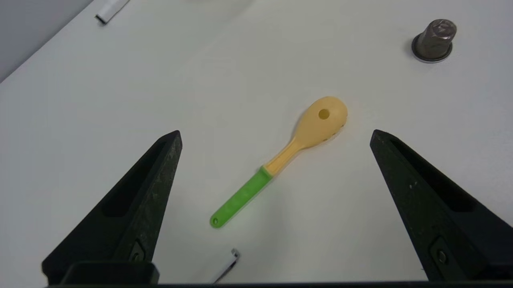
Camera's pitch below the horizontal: 68 deg
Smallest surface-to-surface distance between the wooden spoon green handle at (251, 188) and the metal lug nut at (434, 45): 0.185 m
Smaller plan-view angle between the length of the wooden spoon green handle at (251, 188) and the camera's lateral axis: 41 deg
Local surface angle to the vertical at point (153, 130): 90 deg
